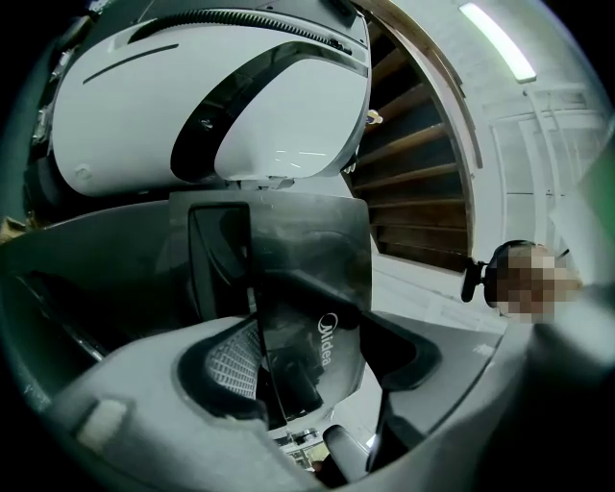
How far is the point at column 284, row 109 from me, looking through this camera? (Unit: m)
0.23

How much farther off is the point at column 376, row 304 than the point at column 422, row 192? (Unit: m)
1.25

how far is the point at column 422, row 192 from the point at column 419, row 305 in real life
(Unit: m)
1.45

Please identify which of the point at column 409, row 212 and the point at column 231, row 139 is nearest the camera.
point at column 231, row 139

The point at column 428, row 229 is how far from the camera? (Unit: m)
1.28

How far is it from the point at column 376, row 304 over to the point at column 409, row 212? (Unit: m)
1.70

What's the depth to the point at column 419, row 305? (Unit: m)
1.57

